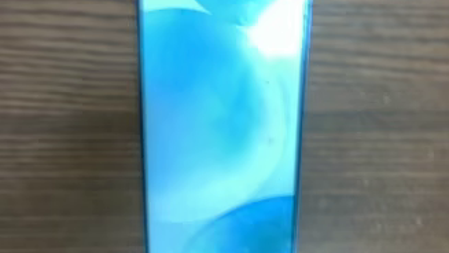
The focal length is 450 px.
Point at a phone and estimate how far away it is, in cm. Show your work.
Pixel: (223, 18)
Opposite edges: (141, 134), (299, 136)
Span in the image = √((299 − 141)² + (136 − 134)²) = 158 px
Physical span ≈ 7.4 cm
Distance from the camera = focal length × physical span ÷ span in the image = 450 × 7.4 ÷ 158 = 21.1 cm
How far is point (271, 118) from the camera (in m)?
0.21
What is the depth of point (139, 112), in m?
0.21
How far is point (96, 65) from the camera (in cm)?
20.4
